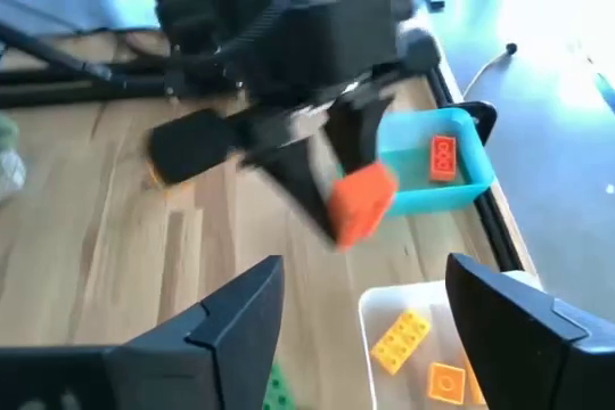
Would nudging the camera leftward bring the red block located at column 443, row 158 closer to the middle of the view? no
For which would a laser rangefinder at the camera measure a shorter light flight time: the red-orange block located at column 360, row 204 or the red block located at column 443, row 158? the red-orange block
